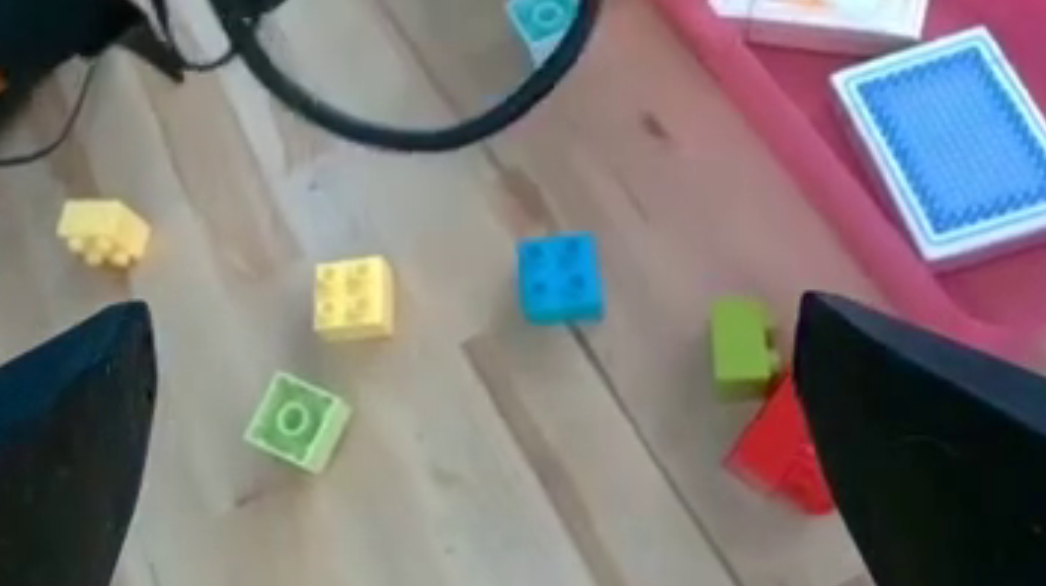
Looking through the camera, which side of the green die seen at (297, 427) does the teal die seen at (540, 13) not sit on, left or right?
left
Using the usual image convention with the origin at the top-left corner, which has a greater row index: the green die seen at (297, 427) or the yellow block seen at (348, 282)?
the green die
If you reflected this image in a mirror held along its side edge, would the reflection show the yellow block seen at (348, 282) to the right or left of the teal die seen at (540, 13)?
right
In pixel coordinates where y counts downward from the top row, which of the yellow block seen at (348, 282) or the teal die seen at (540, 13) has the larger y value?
the yellow block
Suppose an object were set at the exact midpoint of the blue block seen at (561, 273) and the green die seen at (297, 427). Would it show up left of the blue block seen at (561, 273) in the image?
yes
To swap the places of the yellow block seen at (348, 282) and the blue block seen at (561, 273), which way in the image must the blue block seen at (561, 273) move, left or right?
left
